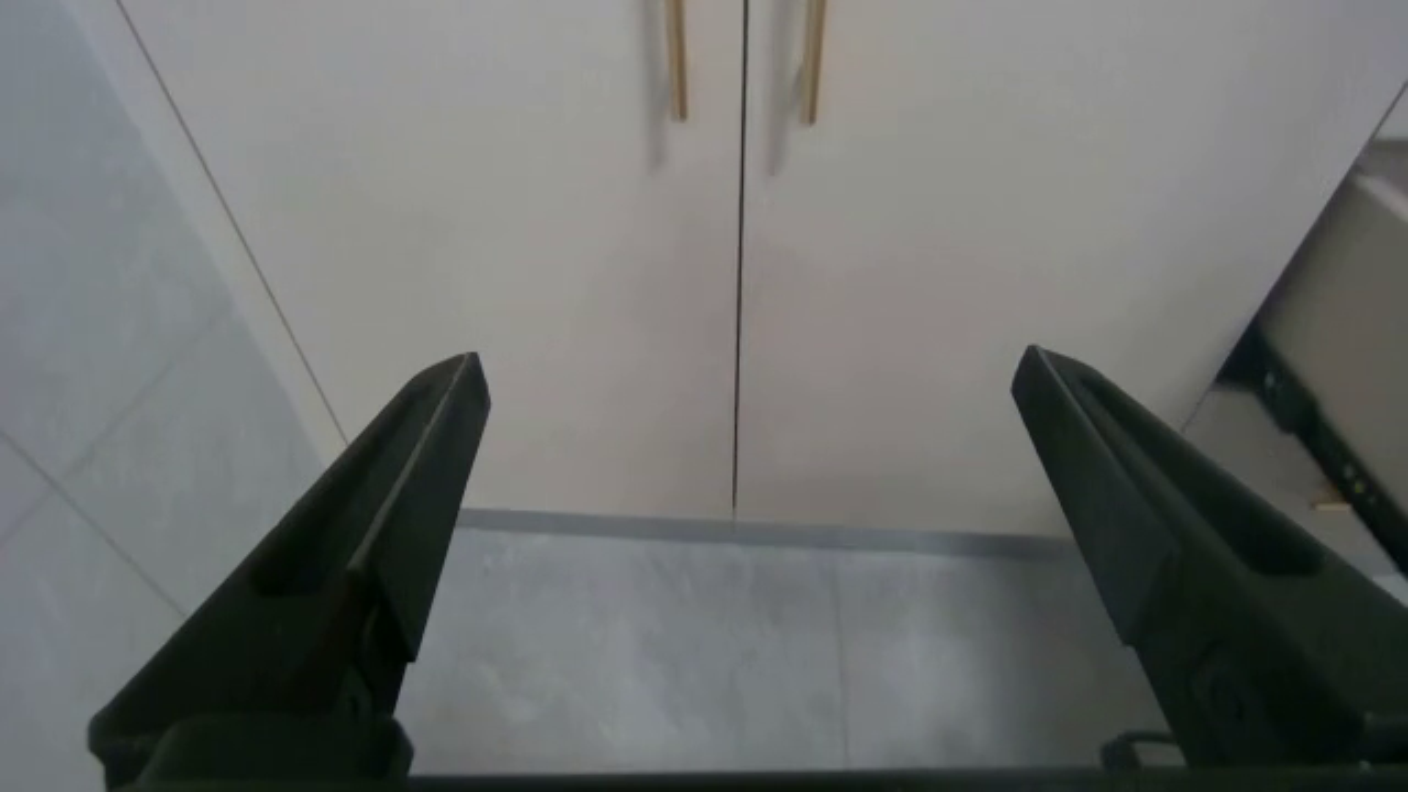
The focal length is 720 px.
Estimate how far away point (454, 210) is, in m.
0.551
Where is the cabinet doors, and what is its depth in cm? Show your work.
Pixel: (947, 243)
Endpoints: (744, 268), (1279, 268)
Apparent size = 1279 - 744 = 535 px
True size ~ 41.5 cm
Distance from the camera = focal length * true size / apparent size = 720 * 41.5 / 535 = 55.9 cm
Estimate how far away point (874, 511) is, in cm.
79.2
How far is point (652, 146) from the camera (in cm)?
50.7
